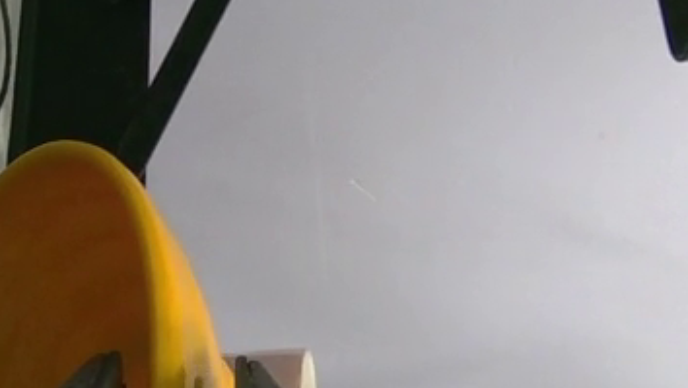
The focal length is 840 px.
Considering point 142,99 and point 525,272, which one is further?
point 525,272

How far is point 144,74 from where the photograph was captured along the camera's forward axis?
0.928 ft

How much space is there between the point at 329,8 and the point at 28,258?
0.394 metres

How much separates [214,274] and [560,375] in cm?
25.2

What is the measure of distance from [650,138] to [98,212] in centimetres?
46.7

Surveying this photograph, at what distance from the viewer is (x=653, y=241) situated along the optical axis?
583 mm

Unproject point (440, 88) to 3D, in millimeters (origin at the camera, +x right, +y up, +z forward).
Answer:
(58, 66, 558)

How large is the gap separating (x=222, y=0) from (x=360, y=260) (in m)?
0.324

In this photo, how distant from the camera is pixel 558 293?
59.1cm

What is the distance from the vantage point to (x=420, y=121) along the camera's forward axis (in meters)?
0.563

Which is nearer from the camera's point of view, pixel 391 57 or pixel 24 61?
pixel 24 61

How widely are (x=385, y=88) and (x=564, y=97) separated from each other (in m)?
0.111

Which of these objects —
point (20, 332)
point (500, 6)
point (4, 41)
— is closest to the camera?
point (20, 332)

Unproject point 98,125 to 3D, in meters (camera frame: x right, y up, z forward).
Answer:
(-0.083, 0.023, 0.276)

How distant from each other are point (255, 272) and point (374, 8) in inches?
7.55

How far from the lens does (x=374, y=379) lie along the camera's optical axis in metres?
0.607

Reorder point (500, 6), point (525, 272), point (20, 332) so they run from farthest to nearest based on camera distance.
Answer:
point (525, 272) → point (500, 6) → point (20, 332)

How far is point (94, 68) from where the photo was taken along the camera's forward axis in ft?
0.938

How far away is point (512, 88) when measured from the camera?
21.99 inches

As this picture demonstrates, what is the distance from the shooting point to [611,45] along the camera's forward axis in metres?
0.553

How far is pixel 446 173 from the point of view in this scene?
571 millimetres

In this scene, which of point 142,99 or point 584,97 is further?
point 584,97

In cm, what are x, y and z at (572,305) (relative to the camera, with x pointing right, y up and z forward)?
(15.2, -7.7, 59.3)
